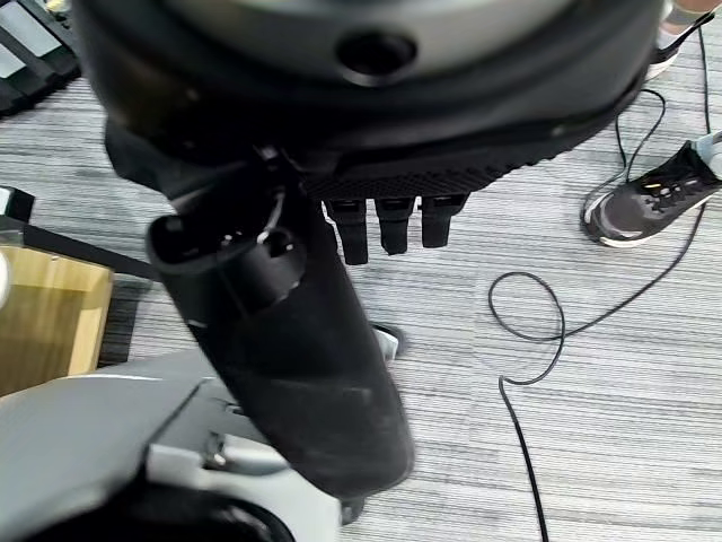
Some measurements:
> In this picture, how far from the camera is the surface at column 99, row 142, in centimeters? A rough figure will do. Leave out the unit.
71
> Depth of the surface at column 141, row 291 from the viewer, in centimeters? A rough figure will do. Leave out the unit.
65
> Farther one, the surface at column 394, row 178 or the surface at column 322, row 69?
surface at column 394, row 178
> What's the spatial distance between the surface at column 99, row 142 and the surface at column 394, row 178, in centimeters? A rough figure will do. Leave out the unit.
88
